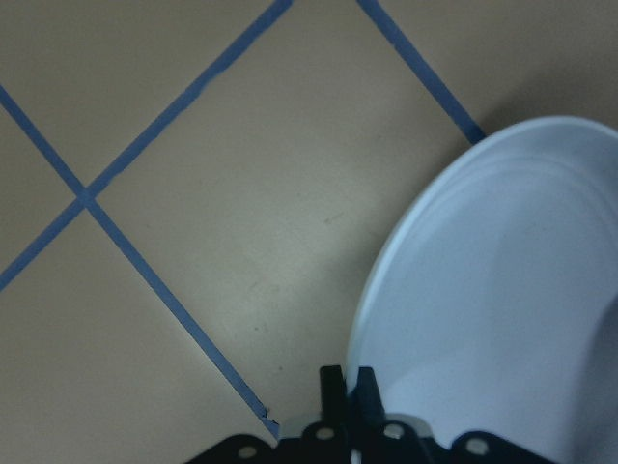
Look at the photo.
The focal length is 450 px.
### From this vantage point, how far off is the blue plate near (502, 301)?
8.2 inches.

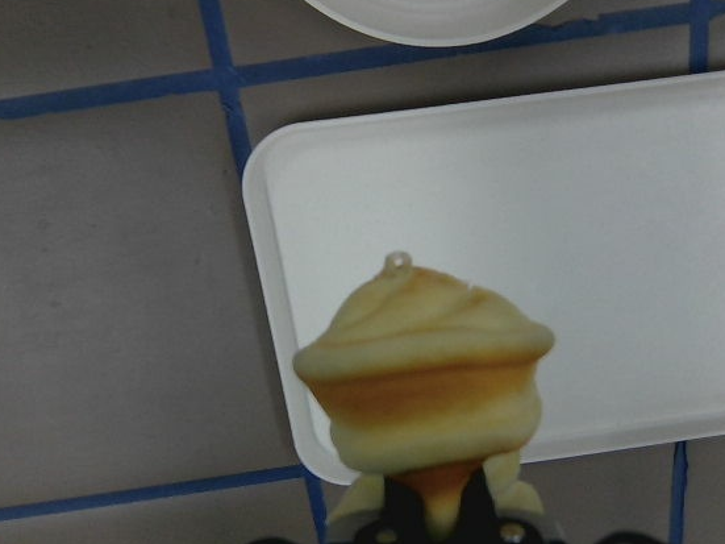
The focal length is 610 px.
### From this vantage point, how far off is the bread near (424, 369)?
5.1 inches.

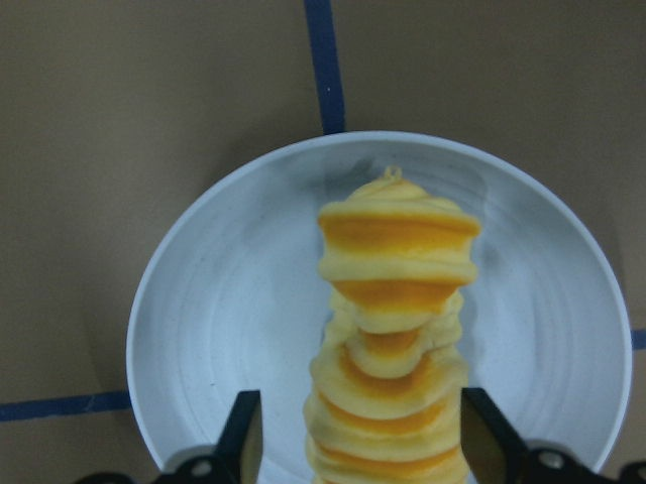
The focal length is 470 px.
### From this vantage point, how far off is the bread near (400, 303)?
6.1 inches.

